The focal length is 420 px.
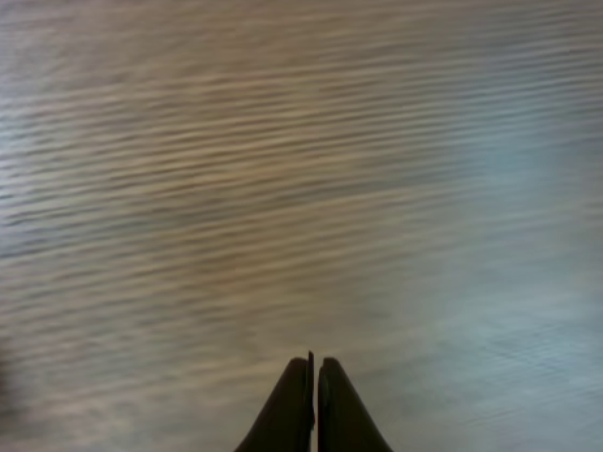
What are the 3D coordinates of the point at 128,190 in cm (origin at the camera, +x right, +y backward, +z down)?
(-3.9, -9.7, -0.8)

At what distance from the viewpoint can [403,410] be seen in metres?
0.125

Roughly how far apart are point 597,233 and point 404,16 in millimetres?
85

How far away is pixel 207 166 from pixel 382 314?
0.061 m

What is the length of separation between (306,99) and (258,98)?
11 mm

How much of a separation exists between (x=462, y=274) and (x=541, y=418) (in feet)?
0.205

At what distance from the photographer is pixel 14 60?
87 mm

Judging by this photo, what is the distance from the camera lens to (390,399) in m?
0.123

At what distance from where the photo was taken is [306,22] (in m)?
0.094

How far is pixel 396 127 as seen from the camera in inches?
4.07

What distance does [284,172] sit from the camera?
10.2 cm

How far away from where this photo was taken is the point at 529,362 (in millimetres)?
129

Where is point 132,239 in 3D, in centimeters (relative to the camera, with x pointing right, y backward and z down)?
(-4.0, -10.0, 0.3)

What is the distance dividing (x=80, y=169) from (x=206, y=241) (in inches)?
1.25

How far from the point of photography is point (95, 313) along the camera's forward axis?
103 millimetres

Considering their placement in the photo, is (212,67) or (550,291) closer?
(212,67)

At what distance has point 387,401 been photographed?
0.405ft

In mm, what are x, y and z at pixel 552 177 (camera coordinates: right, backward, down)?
(70, -114, -13)

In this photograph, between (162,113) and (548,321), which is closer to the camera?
(162,113)

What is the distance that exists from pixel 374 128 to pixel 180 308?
0.065 meters
